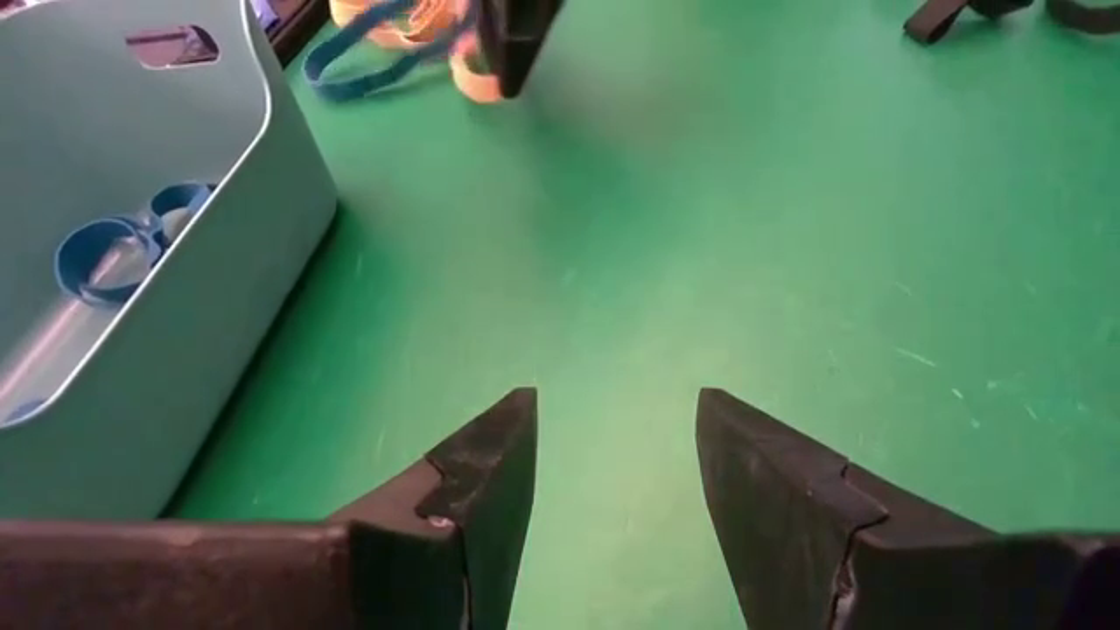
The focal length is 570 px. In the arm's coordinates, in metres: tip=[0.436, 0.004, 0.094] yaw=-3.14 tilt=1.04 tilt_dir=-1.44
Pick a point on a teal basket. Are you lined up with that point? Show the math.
Teal basket: pixel (118, 128)
Spot straight below the gripper: (660, 565)
Gap right in the picture ≈ -0.295 m
Gap up in the picture ≈ 0.248 m
Picture right, in the arm's axes = (cos(yaw), sin(yaw)) = (cos(-3.14), sin(-3.14)) = (-1.000, -0.002)
Picture up, in the arm's axes = (-sin(yaw), cos(yaw)) = (0.002, -1.000)
Move = gap right × picture right + gap up × picture up = -0.295 × (-1.000, -0.002) + 0.248 × (0.002, -1.000) = (0.295, -0.247) m
New position = tip + move = (0.436, 0.004) + (0.295, -0.247) = (0.731, -0.243) m
Distance to move = √(0.295² + (-0.247)²) = 0.385 m
Lined up (within 0.02 m)? 0.385 ≥ 0.02, so no
